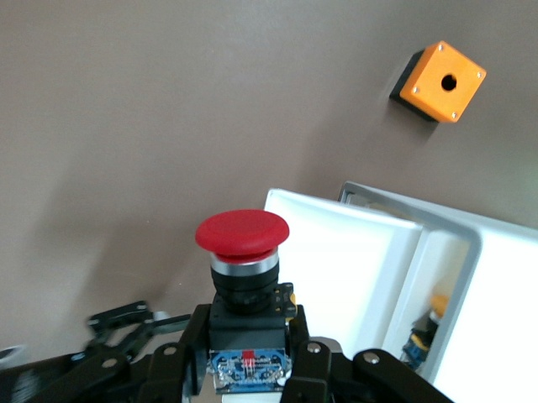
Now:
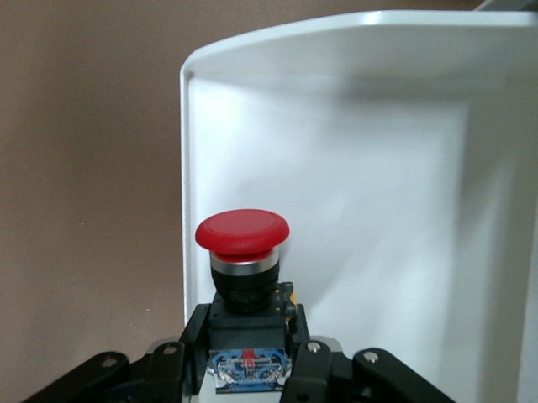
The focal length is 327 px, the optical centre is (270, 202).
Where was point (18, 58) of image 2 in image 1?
[126, 101]
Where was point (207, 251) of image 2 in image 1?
hidden
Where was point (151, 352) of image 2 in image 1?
on the gripper
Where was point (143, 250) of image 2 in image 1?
[185, 243]
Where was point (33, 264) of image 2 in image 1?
[106, 239]
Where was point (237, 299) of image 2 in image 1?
moved
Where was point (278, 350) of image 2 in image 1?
moved
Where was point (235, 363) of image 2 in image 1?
moved
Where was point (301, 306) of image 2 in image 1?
on the gripper
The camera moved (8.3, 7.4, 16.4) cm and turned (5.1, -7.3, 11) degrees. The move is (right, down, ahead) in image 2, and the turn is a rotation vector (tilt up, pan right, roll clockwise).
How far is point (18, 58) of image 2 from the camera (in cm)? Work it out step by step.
In image 1: (126, 101)
Lens distortion: small
With the camera's turn undone = (126, 101) rotated by (-5.1, 7.3, -11) degrees = (163, 159)
Disparity in x = 163 − 18 = 145 px
Pixels from centre = 163 − 270 = -107 px
Depth = (focal length × move right − pixels from centre × move ahead) ÷ disparity = (327 × 8.3 − (-107) × 16.4) ÷ 145 = (2714.1 − (-1754.8)) ÷ 145 = 4468.9 ÷ 145 = 30.8 cm
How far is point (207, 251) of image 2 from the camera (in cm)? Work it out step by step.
In image 1: hidden, so can't triangulate
Depth by eye ≈ 19.1 cm
